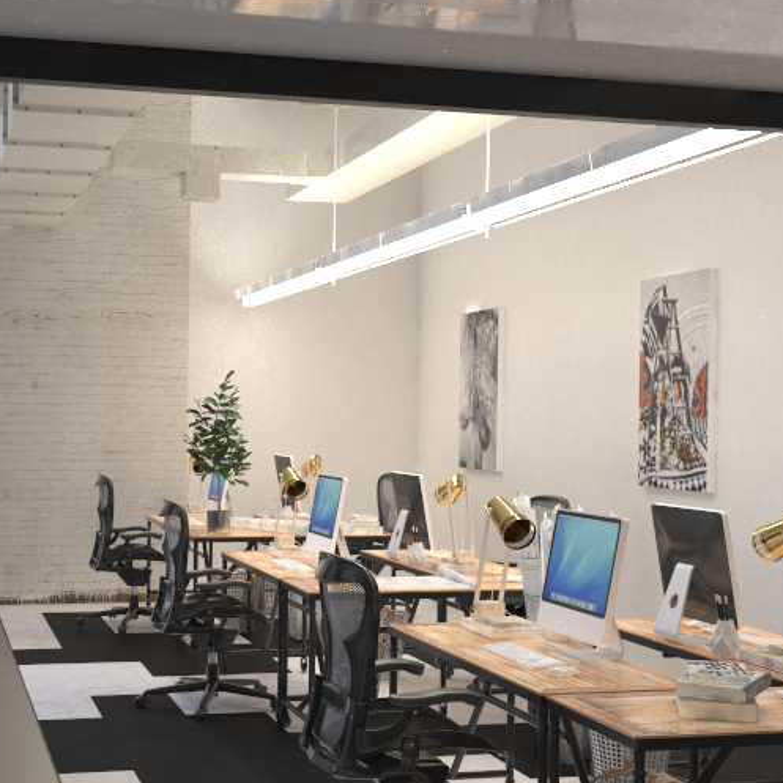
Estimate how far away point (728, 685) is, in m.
3.821
